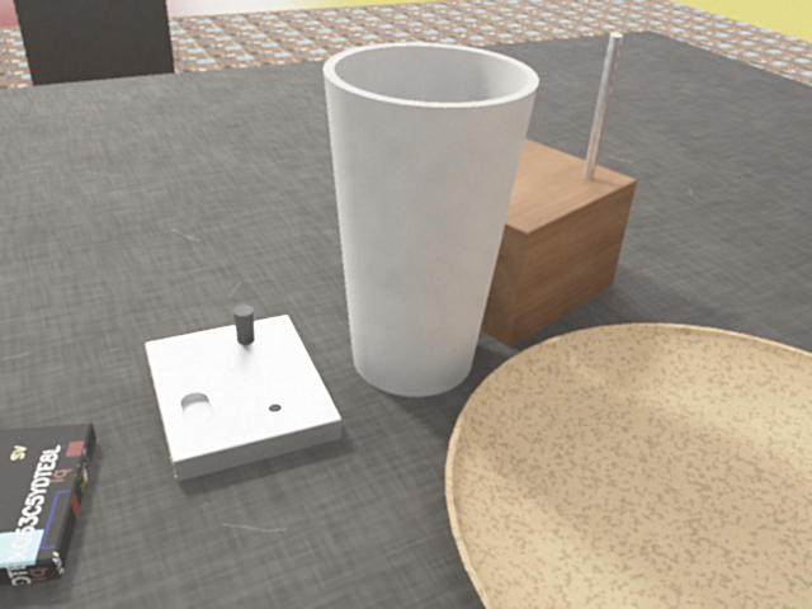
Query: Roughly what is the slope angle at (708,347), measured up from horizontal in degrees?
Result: 29°
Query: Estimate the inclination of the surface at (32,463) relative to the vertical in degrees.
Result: 90°
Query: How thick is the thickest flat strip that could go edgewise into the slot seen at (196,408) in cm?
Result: 1.0 cm
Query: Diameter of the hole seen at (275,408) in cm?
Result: 0.5 cm
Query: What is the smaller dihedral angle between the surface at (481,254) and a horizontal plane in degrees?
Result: 85°
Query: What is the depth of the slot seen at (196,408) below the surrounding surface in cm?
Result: 0.3 cm
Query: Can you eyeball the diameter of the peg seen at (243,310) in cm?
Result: 0.8 cm
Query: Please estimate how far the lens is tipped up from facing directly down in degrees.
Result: 56°
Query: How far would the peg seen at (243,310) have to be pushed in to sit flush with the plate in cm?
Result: 1.4 cm
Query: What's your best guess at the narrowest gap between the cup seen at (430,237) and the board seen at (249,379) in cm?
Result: 1.7 cm
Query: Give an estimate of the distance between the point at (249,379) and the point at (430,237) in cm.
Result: 8.6 cm
